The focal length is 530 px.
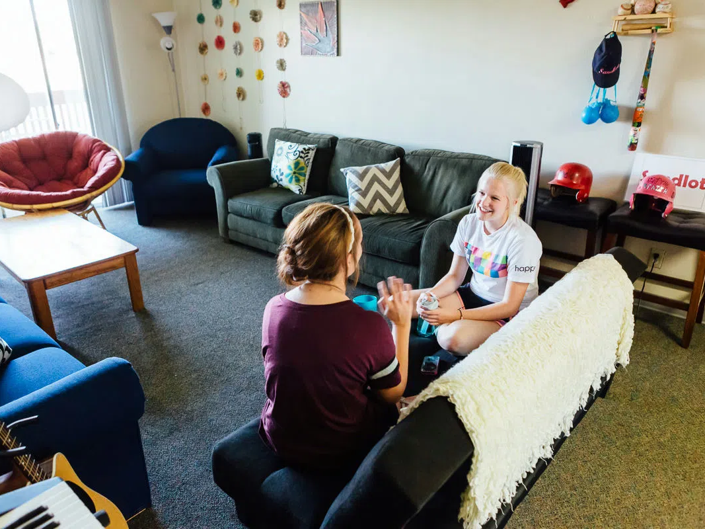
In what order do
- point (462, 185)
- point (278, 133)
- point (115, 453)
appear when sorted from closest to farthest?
point (115, 453), point (462, 185), point (278, 133)

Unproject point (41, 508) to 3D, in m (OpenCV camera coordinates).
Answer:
(-0.49, 0.38, 0.81)

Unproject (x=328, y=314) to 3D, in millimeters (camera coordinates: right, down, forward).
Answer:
(-56, 117, 1232)

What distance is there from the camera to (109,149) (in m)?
4.38

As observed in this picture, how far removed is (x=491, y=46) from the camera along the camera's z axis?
328 centimetres

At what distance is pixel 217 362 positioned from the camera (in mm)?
2614

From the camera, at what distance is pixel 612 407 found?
2306 mm

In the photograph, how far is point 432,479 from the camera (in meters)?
1.00

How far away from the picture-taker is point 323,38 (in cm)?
408

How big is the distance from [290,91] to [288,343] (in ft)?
12.0

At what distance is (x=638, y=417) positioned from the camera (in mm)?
2250

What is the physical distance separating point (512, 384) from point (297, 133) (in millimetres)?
3380

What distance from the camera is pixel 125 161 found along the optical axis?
4.40 meters

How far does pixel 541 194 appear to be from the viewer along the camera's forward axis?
3.14 meters

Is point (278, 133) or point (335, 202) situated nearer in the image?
point (335, 202)

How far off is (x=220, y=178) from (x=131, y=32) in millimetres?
2055

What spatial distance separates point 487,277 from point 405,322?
0.82 metres

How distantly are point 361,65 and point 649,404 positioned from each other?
2911 mm

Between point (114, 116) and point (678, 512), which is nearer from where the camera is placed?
point (678, 512)

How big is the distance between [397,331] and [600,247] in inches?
79.9

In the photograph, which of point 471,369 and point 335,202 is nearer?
point 471,369

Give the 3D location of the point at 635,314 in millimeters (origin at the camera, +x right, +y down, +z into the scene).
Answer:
(1620, 286, 3087)

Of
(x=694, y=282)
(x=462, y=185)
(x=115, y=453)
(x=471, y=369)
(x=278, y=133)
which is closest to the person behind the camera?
(x=471, y=369)
